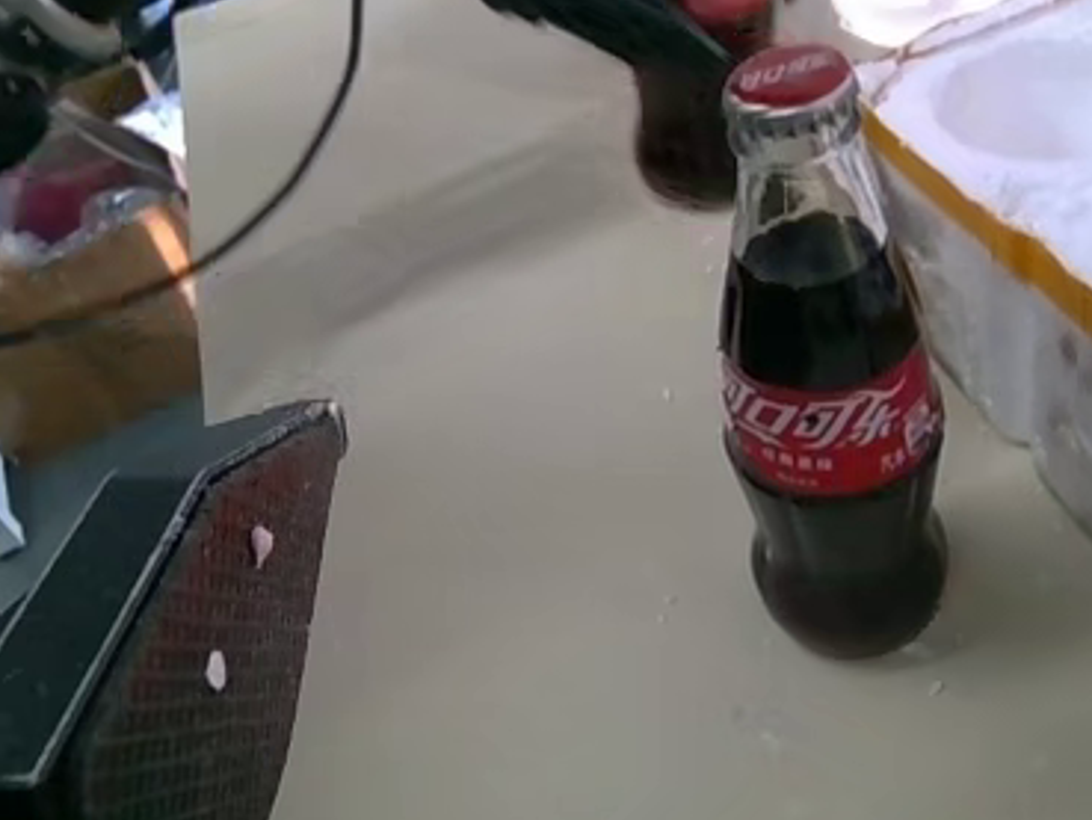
Ignore everything else; how wide is the cola bottle at (x=836, y=410)?
approx. 1.9 inches
